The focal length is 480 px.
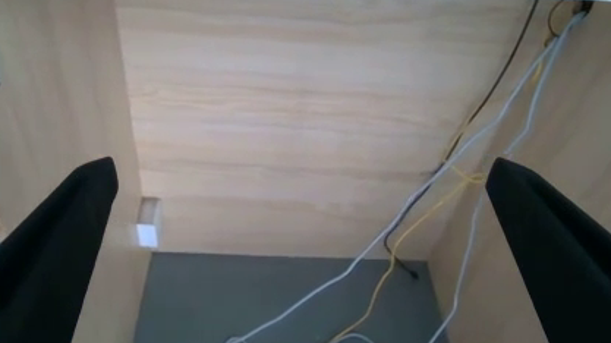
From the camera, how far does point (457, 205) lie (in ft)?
3.65

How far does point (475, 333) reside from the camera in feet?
3.34

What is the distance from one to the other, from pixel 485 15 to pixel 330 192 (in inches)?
17.71

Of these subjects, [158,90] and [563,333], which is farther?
[158,90]

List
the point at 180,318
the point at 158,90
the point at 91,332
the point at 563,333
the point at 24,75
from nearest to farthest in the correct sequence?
the point at 563,333 < the point at 24,75 < the point at 91,332 < the point at 158,90 < the point at 180,318

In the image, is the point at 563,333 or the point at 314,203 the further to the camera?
the point at 314,203

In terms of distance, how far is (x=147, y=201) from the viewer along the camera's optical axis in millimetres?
1014

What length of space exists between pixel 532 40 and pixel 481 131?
190mm

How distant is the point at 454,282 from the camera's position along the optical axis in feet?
3.65

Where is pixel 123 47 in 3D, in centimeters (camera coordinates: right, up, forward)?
(-29.2, 19.8, 78.8)

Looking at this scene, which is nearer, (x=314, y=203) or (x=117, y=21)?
(x=117, y=21)

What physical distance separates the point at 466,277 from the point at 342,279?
281 mm

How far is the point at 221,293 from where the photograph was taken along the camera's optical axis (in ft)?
3.64

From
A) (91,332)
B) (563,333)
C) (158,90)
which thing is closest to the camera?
(563,333)

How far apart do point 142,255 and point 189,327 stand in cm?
18.6

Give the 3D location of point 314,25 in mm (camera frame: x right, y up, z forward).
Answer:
(14, 229, 798)

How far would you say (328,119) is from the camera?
92.9cm

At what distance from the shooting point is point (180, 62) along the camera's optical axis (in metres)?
0.82

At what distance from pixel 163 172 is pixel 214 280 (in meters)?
0.30

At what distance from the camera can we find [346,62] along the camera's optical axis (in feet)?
2.79

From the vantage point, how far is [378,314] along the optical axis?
1.14 meters

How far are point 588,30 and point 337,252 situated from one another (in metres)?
0.69

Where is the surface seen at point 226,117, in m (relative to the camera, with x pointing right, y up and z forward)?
(-0.144, 0.095, 0.904)
